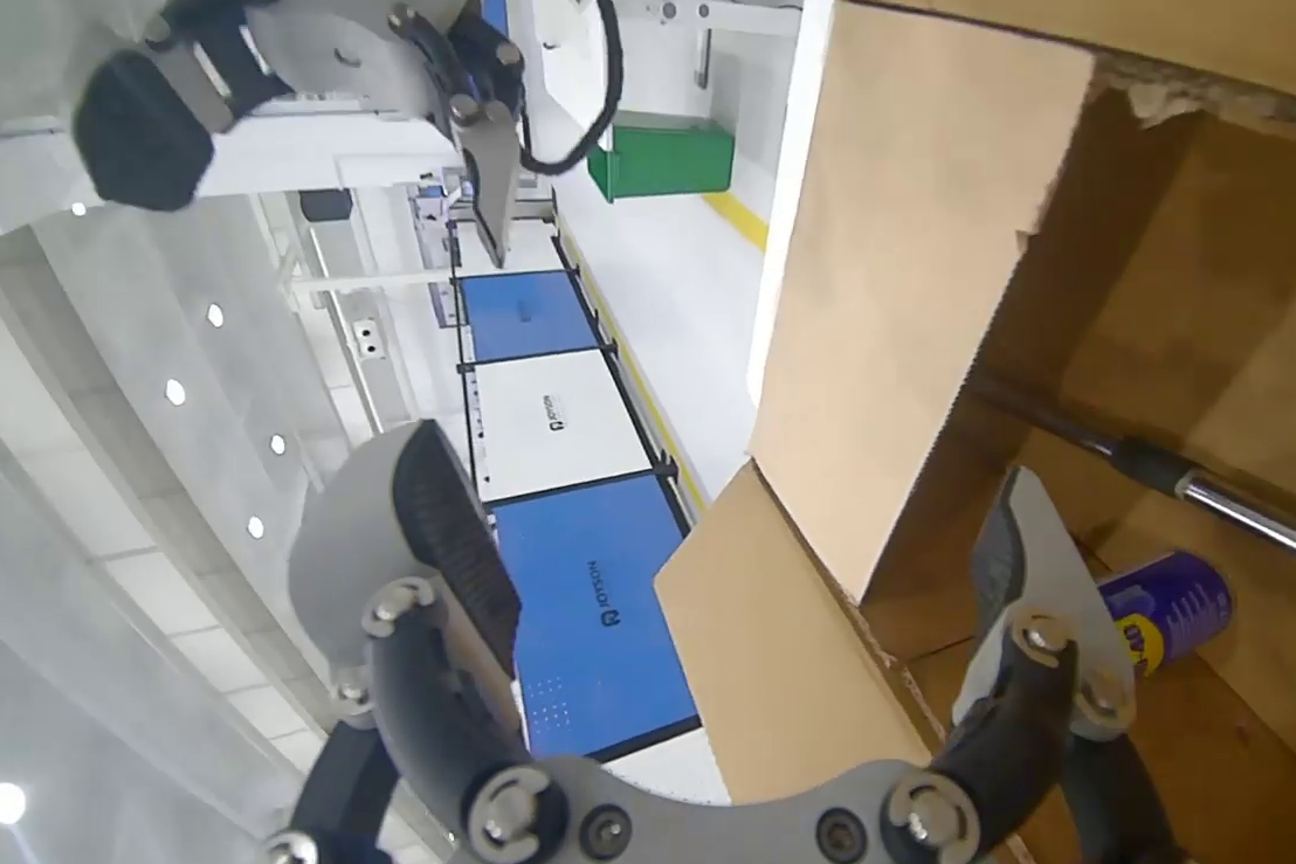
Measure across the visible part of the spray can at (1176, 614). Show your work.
Physical size ≈ 4.1 cm
Edge pixels: (1151, 562), (1193, 650)
Size in pixels = sqrt((1193 - 1151)^2 + (650 - 562)^2) = 98 px
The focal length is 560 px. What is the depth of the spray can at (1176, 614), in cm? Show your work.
Depth = focal length * physical size / size in pixels = 560 * 4.1 / 98 = 23.4 cm
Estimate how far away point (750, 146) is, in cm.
183.9
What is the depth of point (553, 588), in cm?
267.6
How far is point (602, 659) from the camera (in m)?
2.461
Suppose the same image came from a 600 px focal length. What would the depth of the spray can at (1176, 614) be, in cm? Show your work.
Depth = focal length * physical size / size in pixels = 600 * 4.1 / 98 = 25.1 cm
